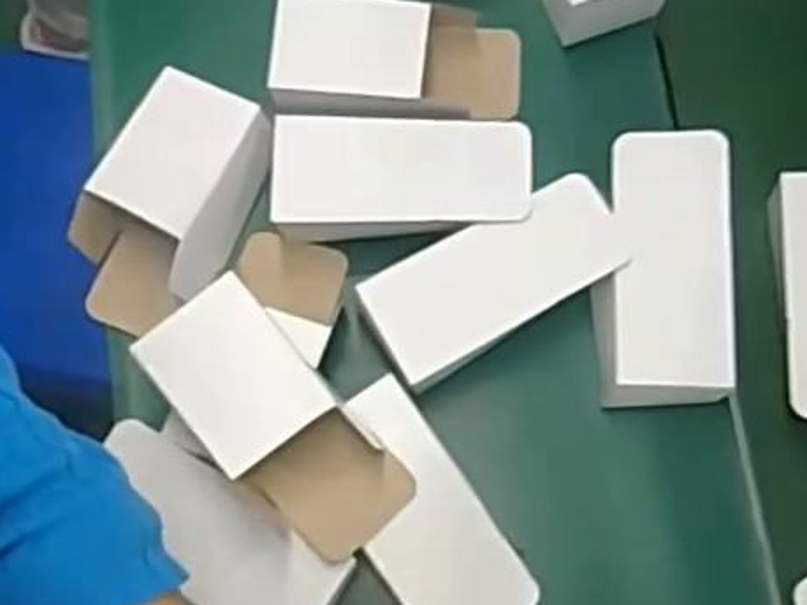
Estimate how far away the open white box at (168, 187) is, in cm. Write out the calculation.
Edge pixels: (219, 87), (110, 329)
Physical size ≈ 15.1 cm
Size in the image = √((219 - 110)² + (329 - 87)²) = 265 px
Focal length ≈ 1110 px
Distance from the camera = focal length × physical size / size in the image = 1110 × 15.1 / 265 = 63.2 cm
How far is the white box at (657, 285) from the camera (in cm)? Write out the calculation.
Edge pixels: (659, 131), (666, 406)
Physical size ≈ 15.4 cm
Size in the image = √((666 - 659)² + (406 - 131)²) = 275 px
Distance from the camera = focal length × physical size / size in the image = 1110 × 15.4 / 275 = 62.2 cm
